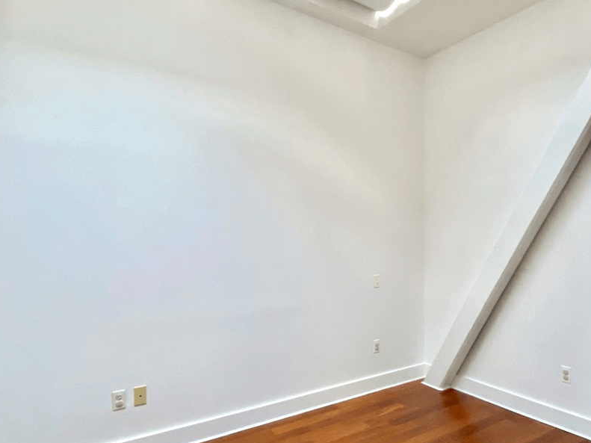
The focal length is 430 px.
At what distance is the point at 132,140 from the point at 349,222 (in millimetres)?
1681

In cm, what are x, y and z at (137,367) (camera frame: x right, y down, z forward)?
(-91, 88, 274)

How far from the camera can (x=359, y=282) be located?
3.58 m

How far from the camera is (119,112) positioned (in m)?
2.77

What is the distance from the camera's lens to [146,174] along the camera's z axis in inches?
110

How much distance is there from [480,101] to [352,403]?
2695 mm

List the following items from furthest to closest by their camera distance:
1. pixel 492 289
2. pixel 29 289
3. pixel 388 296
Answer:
pixel 388 296, pixel 492 289, pixel 29 289

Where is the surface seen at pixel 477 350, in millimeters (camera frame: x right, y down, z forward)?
(1535, 1083, 3402)

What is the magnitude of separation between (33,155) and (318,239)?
1.85m

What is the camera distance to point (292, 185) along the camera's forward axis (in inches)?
130

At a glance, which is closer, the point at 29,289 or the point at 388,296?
the point at 29,289

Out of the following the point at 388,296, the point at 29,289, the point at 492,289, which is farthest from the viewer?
the point at 388,296

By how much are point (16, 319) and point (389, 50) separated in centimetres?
340

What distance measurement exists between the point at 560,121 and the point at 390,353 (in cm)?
230

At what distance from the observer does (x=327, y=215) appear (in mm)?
3453

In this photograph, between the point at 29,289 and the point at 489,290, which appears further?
the point at 489,290

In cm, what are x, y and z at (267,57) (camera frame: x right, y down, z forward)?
(-18, -119, 327)

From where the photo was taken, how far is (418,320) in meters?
3.90

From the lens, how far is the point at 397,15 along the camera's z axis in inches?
134

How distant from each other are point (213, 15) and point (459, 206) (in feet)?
7.90

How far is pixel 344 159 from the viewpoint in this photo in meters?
3.56

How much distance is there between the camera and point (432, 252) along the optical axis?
3900 mm
